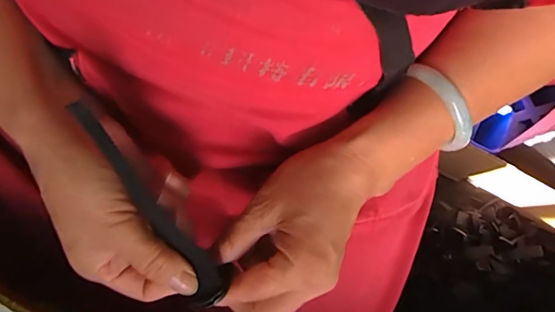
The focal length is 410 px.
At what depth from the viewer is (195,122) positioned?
27.3 centimetres

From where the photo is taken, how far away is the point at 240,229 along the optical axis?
0.266 meters

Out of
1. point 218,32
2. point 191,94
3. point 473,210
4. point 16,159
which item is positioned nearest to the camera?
point 218,32

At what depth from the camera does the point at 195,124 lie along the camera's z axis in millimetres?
274

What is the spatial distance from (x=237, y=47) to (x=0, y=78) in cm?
14.4

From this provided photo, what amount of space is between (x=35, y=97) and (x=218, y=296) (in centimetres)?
16.0

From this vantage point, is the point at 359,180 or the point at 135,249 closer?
the point at 135,249

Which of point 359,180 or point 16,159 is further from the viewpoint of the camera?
point 16,159

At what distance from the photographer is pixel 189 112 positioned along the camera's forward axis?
0.877ft

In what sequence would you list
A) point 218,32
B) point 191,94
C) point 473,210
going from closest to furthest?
point 218,32, point 191,94, point 473,210

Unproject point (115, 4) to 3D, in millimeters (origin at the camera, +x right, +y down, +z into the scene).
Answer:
(-88, -83, 218)

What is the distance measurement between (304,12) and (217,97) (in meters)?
0.078

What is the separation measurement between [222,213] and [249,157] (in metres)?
0.085

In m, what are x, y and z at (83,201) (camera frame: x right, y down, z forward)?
(-0.106, 0.024, 0.225)

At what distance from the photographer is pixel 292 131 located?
27.9 cm

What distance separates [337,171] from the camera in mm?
262

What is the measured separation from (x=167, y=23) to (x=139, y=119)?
0.079 m

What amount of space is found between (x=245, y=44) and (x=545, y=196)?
68.4 cm

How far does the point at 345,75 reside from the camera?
25.4 centimetres

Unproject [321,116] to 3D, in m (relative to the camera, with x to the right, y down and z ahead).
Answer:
(0.029, -0.027, 0.276)

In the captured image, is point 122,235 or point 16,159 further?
point 16,159

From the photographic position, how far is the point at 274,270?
9.64 inches

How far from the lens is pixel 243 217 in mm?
266
